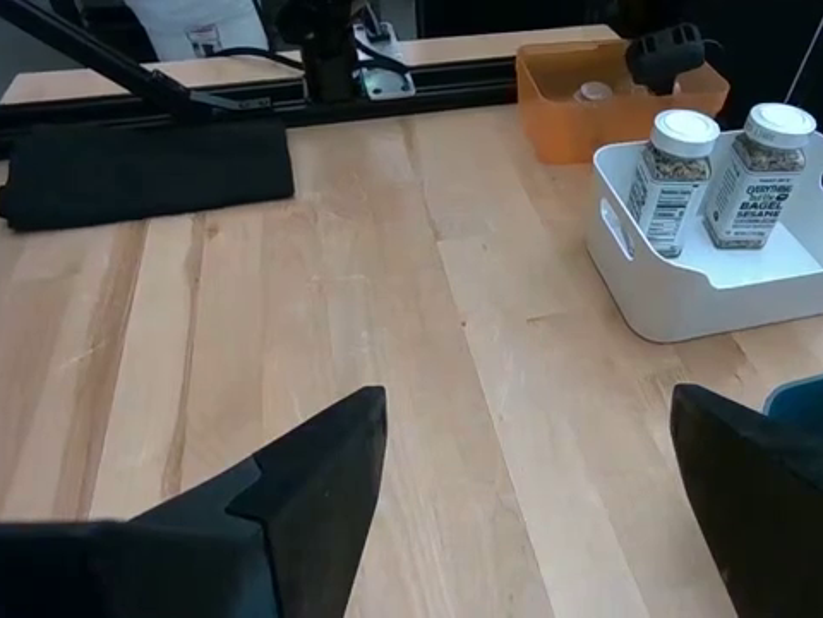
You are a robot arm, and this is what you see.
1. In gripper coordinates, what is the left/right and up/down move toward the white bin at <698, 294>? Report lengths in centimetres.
13.1 cm to the right and 5.8 cm down
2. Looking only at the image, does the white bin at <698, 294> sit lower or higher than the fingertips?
higher
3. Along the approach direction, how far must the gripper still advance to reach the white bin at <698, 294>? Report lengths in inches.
9.4 in
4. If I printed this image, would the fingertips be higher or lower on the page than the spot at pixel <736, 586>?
higher
